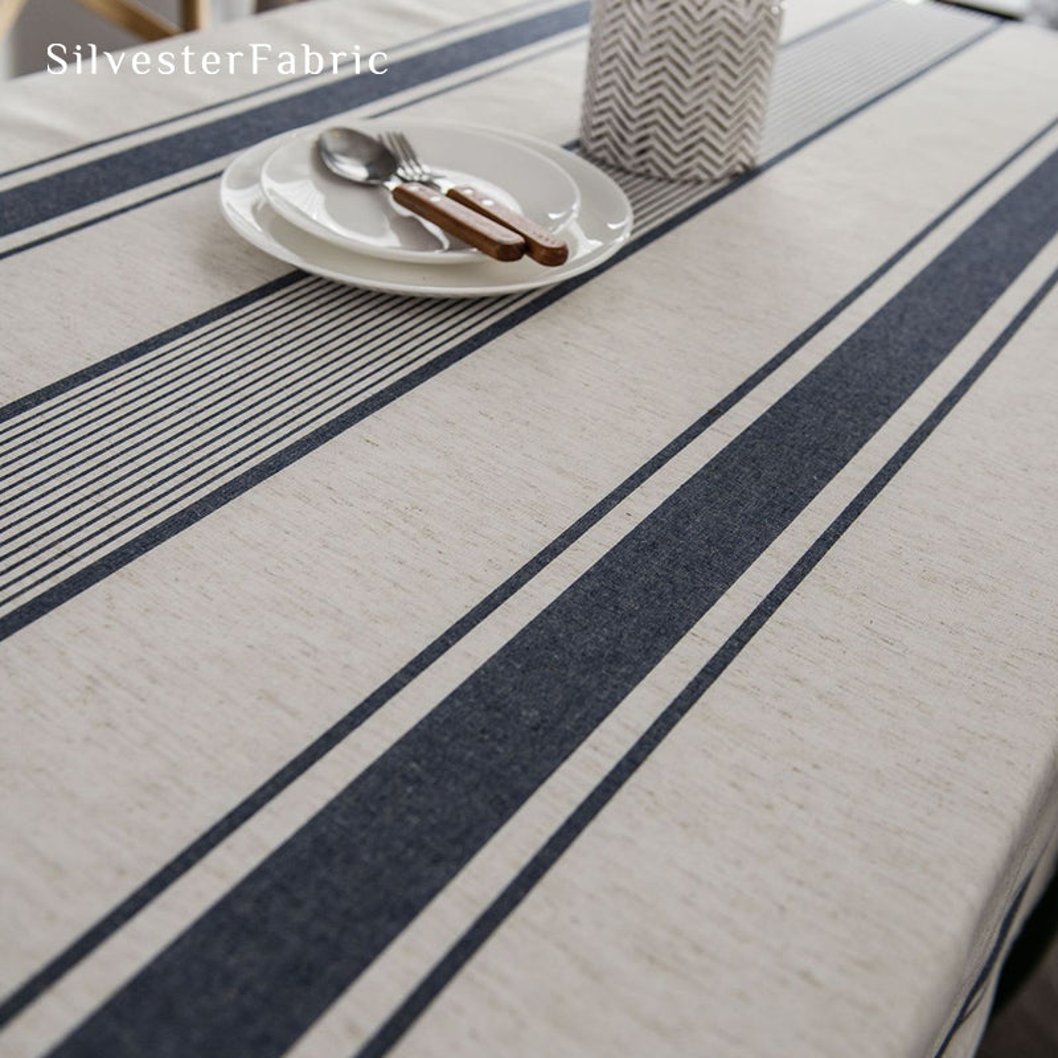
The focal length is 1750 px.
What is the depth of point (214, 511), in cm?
89.3
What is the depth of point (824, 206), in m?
1.243
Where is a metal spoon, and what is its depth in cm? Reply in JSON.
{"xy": [411, 195], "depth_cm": 107.7}
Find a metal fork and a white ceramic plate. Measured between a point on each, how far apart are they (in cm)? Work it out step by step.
Metal fork: pixel (476, 201), depth ≈ 107.4 cm
White ceramic plate: pixel (427, 279), depth ≈ 106.3 cm
Difference across the image ≈ 5.8 cm
Depth difference = 107.4 - 106.3 = 1.1 cm
Distance = √(difference across the image² + depth difference²) = √(5.8² + 1.1²) = 5.9 cm
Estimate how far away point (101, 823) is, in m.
0.761
